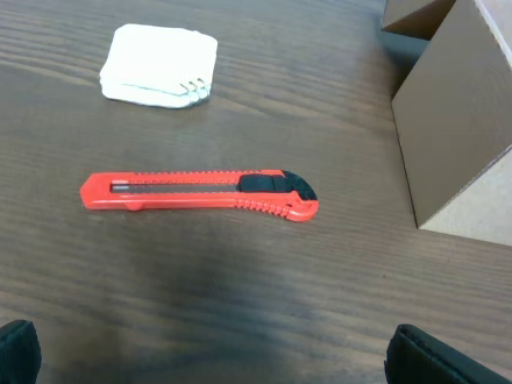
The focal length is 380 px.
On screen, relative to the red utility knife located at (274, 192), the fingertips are lower.
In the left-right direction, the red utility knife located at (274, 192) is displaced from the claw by 3.9 cm right.
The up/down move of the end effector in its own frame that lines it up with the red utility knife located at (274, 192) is 2.3 cm down.
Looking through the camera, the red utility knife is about 24.0 cm away.
